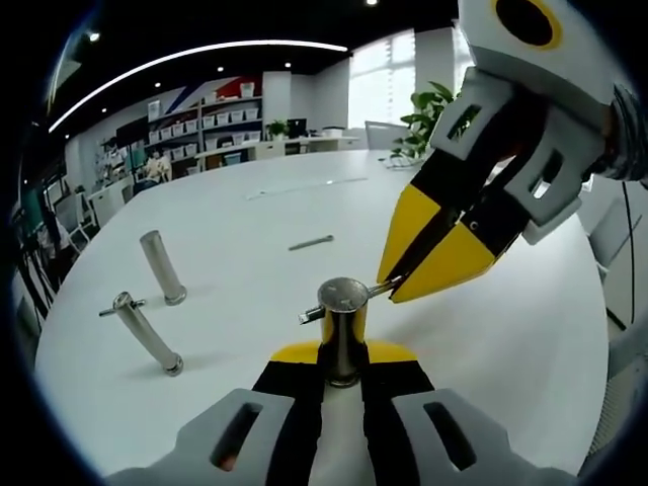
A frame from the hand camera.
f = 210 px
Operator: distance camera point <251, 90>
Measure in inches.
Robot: 138.8 inches
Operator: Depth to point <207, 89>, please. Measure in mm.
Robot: 3208 millimeters
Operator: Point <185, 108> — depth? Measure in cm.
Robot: 311.5 centimeters
